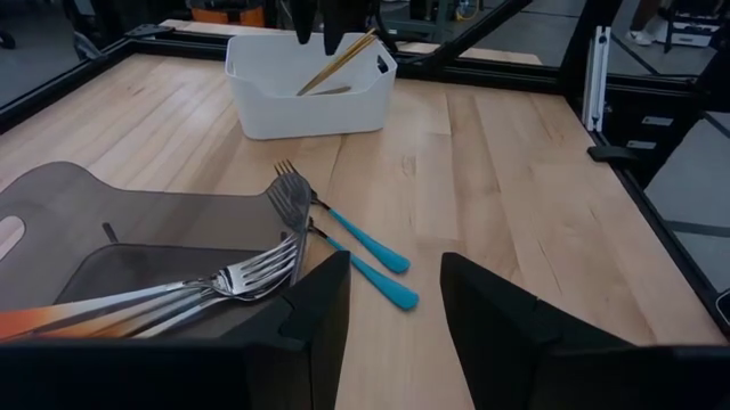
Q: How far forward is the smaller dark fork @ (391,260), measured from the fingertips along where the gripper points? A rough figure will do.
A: About 18 centimetres.
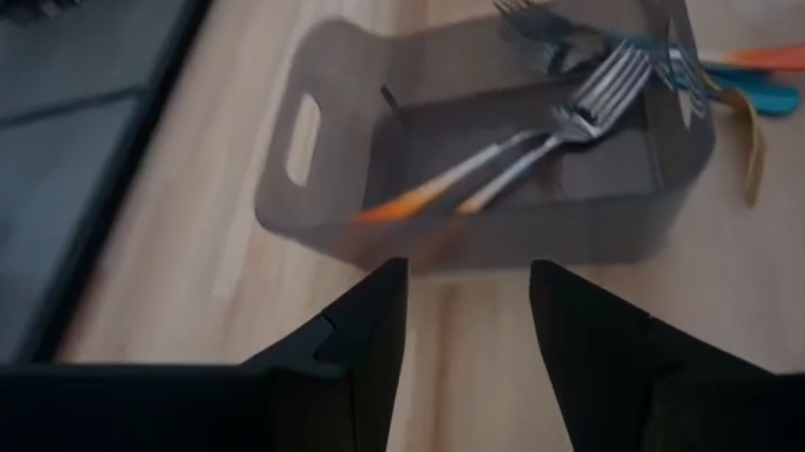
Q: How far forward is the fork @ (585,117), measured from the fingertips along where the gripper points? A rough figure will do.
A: About 16 centimetres.
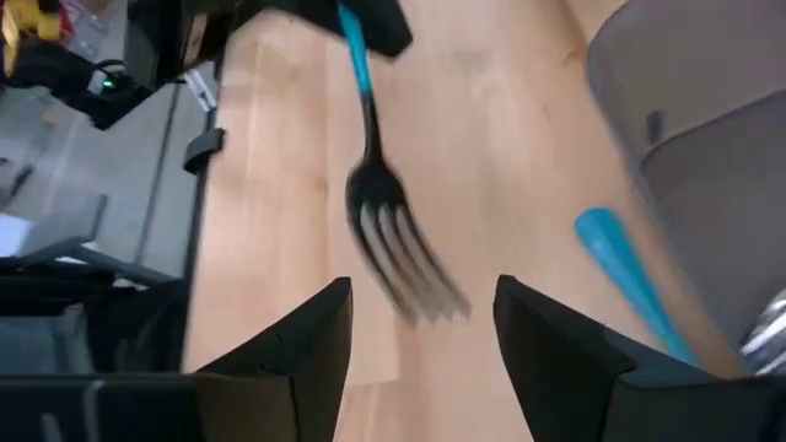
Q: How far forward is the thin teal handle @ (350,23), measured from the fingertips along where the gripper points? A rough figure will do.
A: About 6 centimetres.
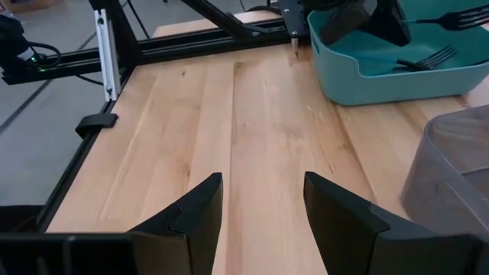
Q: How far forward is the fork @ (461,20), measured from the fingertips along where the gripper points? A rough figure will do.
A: About 25 centimetres.
